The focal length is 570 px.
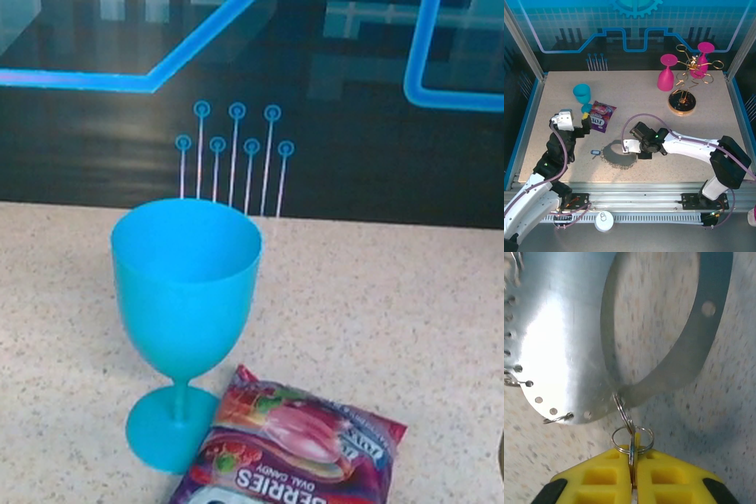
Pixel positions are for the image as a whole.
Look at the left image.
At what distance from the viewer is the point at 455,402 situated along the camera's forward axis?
456mm

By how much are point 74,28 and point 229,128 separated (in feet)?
0.610

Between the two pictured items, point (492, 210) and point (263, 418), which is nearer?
point (263, 418)

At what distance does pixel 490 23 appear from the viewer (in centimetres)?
55.0

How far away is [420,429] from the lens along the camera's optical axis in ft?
1.421

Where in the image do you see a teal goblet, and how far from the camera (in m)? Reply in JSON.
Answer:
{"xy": [185, 312], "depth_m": 0.292}

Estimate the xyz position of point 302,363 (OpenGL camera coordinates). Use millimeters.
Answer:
(40, -91, -475)

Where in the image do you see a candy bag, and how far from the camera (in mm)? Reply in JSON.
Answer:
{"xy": [297, 436], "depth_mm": 378}

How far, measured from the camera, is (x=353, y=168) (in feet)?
2.072

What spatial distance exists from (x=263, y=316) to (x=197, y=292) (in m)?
0.241

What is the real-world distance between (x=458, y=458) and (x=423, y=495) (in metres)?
0.045

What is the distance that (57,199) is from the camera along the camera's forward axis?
25.30 inches

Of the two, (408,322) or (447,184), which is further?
(447,184)

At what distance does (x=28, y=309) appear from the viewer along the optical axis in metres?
0.496

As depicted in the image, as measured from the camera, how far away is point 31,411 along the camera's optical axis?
0.409m

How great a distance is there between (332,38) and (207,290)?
1.202 ft

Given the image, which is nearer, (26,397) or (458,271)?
(26,397)

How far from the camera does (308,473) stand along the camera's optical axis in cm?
35.6

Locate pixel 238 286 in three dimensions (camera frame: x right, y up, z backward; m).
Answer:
(-0.008, -0.017, -0.295)
